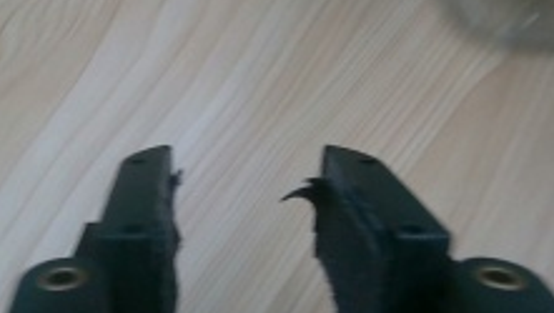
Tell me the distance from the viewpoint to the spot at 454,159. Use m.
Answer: 0.18 m
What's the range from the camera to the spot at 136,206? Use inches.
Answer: 3 in
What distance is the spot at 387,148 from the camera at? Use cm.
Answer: 18 cm
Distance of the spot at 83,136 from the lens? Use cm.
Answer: 17 cm
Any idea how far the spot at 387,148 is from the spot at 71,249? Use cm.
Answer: 10 cm
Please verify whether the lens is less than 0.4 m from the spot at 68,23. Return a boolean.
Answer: True
